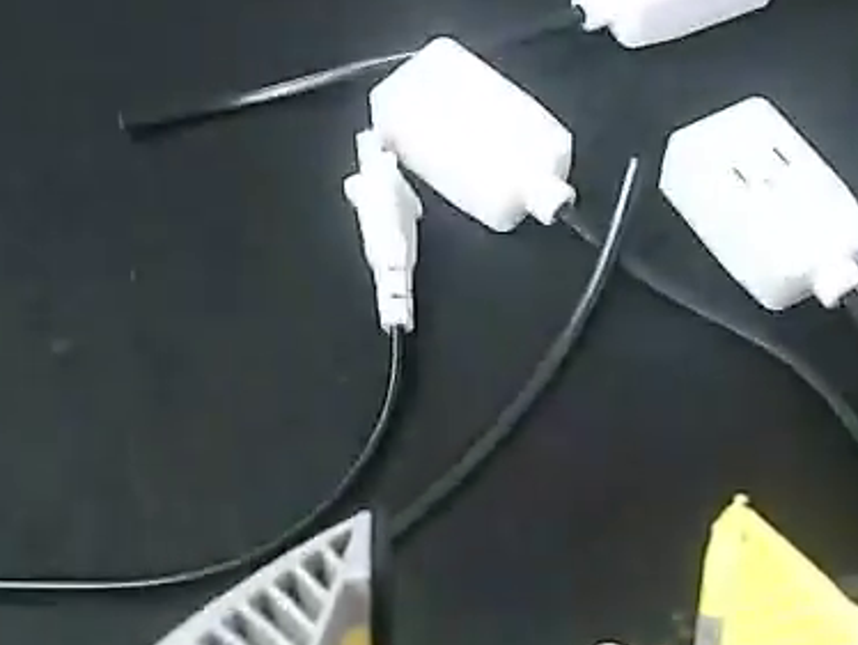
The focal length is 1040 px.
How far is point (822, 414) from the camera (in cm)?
24.1
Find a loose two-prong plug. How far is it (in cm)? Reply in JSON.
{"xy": [388, 216], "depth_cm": 25.5}
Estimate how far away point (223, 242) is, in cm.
27.2
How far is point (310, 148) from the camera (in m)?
0.285
